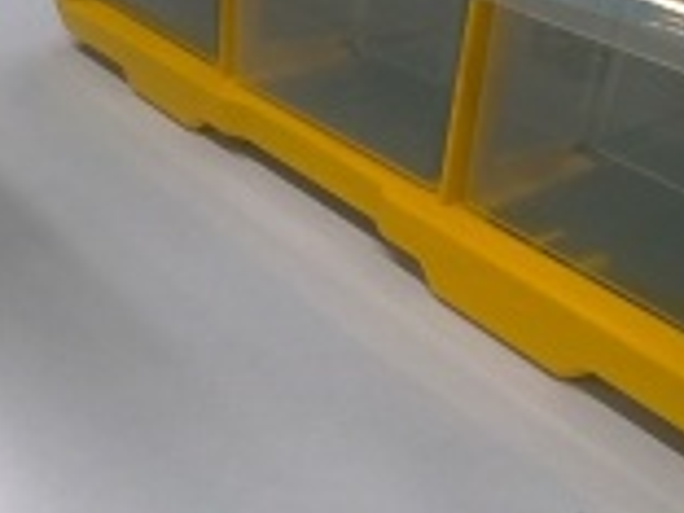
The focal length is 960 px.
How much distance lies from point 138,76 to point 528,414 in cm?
23.8

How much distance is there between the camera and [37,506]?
21.5 centimetres

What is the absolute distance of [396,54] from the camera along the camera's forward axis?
0.30 m

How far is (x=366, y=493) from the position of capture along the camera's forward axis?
23.0 cm

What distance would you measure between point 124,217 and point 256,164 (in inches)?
2.43

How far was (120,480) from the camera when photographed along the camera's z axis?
22.5cm

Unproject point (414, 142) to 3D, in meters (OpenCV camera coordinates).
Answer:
(0.022, -0.036, 0.309)

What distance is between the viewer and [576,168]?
0.26 meters

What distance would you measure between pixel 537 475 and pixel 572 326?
0.142 feet

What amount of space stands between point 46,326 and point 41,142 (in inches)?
4.97

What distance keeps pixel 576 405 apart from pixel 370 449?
2.36 inches

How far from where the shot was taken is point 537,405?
0.26 m

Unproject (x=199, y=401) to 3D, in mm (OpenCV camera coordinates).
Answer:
(-39, 39, 252)

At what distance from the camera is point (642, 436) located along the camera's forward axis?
256 mm

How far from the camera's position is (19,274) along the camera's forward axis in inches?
11.62

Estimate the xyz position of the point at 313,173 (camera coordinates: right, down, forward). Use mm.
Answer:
(-11, -29, 339)

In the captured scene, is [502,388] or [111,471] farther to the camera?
[502,388]

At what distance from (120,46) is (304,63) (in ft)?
0.39

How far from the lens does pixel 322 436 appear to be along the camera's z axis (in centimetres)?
24.5
